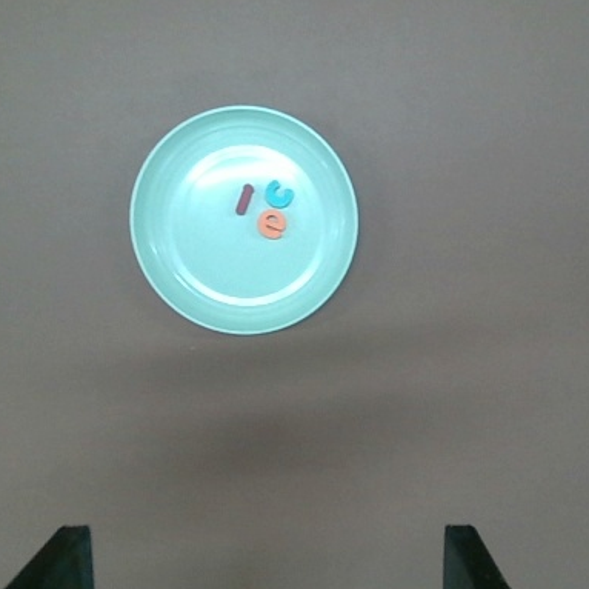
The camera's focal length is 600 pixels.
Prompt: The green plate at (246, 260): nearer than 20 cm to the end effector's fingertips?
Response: no

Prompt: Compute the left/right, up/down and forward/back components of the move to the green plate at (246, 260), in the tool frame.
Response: left: 4.6 cm; up: 7.6 cm; forward: 38.5 cm

